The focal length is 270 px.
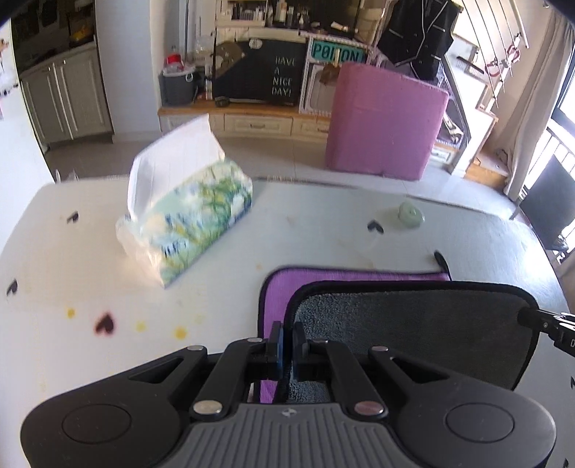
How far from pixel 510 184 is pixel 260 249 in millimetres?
2837

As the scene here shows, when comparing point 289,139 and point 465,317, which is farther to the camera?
point 289,139

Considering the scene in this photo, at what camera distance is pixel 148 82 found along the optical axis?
1.504 metres

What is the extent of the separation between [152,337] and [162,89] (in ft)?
6.437

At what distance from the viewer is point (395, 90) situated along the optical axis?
1.397 meters

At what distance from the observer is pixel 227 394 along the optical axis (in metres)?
0.061

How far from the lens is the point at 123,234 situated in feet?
0.906

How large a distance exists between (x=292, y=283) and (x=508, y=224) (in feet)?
1.851

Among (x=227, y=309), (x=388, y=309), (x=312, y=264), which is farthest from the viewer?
(x=312, y=264)

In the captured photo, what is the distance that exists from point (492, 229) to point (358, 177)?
1331 mm

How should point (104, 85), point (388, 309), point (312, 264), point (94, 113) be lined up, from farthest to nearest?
1. point (94, 113)
2. point (104, 85)
3. point (312, 264)
4. point (388, 309)

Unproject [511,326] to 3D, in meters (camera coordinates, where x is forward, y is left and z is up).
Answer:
(0.173, -0.204, -0.076)

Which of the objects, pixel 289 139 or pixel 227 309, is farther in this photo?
pixel 289 139

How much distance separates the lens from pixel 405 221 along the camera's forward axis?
0.430 metres

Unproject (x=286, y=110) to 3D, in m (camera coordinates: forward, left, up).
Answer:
(1.790, 0.004, 0.876)

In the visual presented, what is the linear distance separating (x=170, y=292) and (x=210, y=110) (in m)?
1.751

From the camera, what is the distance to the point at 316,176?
1.688 m

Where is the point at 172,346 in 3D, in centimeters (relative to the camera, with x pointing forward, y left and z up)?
(26.0, 12.6, -11.9)

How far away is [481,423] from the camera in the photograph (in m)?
0.040

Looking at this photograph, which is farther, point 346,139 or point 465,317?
point 346,139

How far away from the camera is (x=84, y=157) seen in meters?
1.679

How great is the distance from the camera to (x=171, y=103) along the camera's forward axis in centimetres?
172.7

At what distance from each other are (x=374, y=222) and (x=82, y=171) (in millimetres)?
2076
